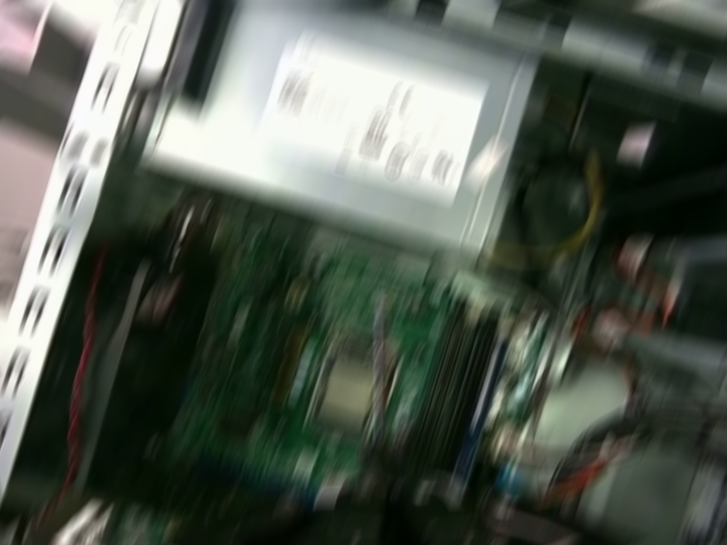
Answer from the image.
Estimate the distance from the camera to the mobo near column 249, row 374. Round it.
About 32cm
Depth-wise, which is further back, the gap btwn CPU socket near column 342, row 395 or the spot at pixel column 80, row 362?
The gap btwn CPU socket near column 342, row 395
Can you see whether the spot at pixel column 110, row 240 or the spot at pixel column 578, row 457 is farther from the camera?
The spot at pixel column 578, row 457
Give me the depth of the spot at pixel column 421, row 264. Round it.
About 32cm
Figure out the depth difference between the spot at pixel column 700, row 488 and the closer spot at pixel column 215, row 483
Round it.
About 5cm
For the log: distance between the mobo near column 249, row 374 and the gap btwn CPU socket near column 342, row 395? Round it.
About 6cm
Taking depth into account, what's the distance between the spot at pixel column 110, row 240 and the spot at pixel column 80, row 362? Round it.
About 5cm
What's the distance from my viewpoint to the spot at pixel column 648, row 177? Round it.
About 30cm
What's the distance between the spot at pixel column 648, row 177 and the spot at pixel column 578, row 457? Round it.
About 18cm
